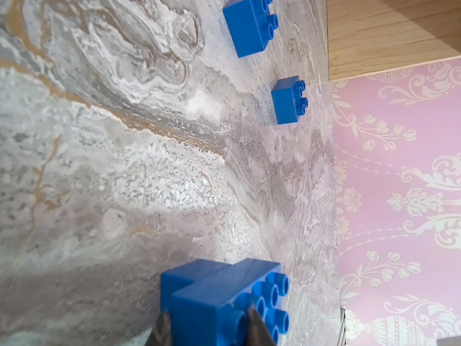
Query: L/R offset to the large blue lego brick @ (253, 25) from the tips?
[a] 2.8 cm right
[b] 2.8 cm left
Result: a
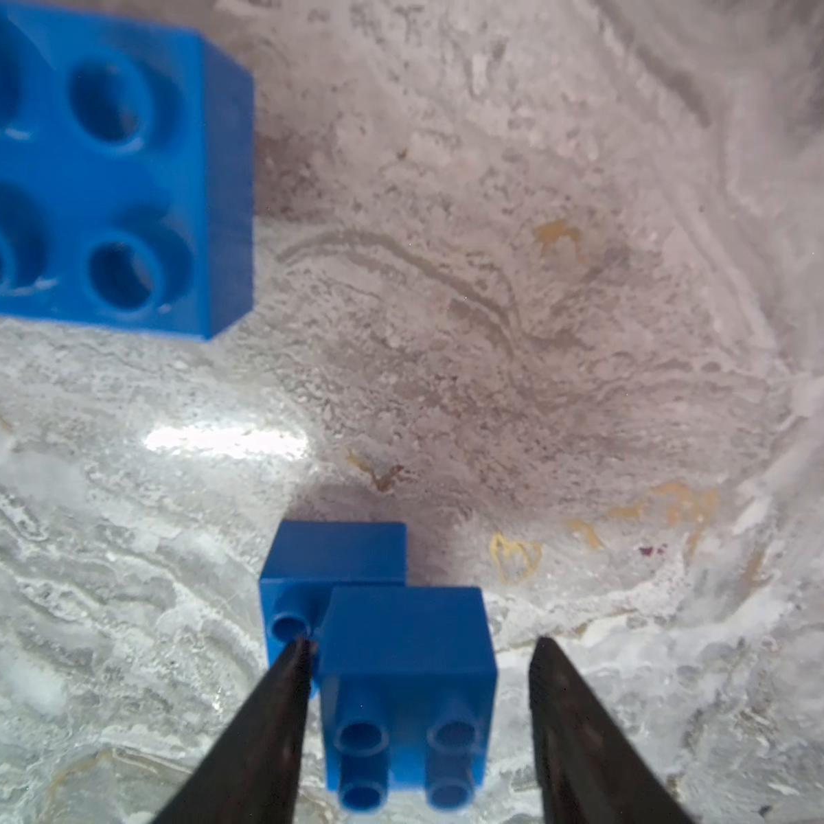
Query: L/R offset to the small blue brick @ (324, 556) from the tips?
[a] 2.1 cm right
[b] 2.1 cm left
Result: b
